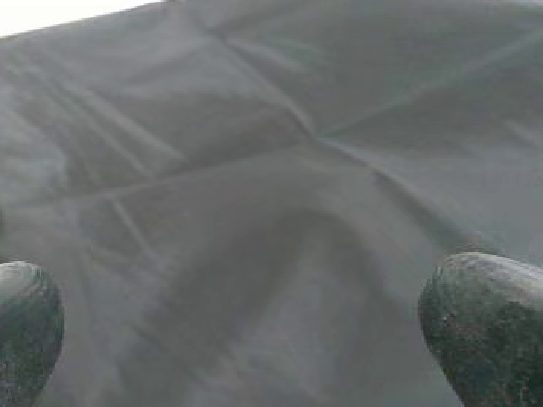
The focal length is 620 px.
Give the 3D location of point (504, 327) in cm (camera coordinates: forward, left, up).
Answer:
(8.2, -2.9, -1.6)

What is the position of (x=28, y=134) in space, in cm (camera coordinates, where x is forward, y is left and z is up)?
(35.9, 14.4, 4.1)

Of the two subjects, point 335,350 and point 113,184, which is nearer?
point 335,350

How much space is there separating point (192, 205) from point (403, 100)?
0.163 m

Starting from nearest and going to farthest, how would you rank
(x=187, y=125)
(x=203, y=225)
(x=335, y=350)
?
1. (x=335, y=350)
2. (x=203, y=225)
3. (x=187, y=125)

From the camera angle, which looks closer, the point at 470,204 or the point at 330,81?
the point at 470,204

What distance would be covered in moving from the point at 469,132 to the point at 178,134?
0.165 metres

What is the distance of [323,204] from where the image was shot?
1.041 feet

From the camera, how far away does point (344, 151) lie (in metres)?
0.358

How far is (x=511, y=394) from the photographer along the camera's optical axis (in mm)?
81

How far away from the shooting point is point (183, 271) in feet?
0.881

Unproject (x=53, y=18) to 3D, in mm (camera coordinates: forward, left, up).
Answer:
(502, 178, 151)

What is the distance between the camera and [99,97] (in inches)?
15.49

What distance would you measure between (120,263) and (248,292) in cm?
5.9

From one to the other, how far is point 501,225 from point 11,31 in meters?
0.365

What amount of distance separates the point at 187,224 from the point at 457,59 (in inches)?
9.03

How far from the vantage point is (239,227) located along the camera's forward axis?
29.7cm

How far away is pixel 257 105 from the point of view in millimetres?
392

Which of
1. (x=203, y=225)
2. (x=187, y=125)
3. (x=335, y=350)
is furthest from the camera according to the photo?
(x=187, y=125)

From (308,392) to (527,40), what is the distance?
1.045 ft

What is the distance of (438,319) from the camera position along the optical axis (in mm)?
100

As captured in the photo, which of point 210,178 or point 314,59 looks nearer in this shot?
point 210,178

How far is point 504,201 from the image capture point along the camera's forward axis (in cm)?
32.2
